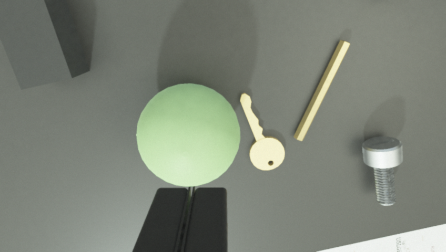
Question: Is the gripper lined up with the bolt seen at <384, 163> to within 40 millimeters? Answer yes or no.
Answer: No.

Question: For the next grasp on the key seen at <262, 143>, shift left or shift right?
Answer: Right.

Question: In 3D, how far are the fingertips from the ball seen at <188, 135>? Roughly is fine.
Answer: 60 millimeters.

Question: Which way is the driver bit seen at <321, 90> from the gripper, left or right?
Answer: Right.

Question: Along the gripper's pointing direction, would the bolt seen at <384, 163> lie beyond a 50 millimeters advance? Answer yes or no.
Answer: Yes.

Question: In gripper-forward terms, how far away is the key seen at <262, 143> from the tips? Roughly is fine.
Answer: 113 millimeters.

